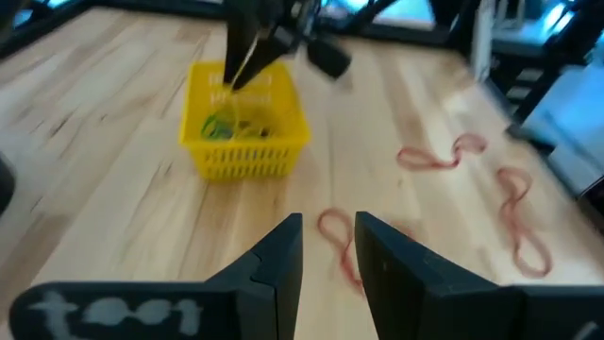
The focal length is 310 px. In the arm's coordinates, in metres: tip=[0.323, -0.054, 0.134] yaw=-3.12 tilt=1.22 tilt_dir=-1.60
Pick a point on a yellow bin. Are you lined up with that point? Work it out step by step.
Yellow bin: pixel (233, 159)
Going straight down, the gripper lands: below the picture
Error right in the picture ≈ -0.062 m
Error up in the picture ≈ 0.150 m
Picture right, in the arm's axes = (cos(yaw), sin(yaw)) = (cos(-3.12), sin(-3.12)) = (-1.000, -0.022)
Picture up, in the arm's axes = (-sin(yaw), cos(yaw)) = (0.022, -1.000)
Move = error right · picture right + error up · picture up = -0.062 · (-1.000, -0.022) + 0.150 · (0.022, -1.000) = (0.065, -0.149) m
New position = tip + move = (0.323, -0.054) + (0.065, -0.149) = (0.388, -0.203) m
Length of the move = √(0.065² + (-0.149)²) = 0.163 m
Lined up (within 0.02 m)? 0.163 ≥ 0.02, so no
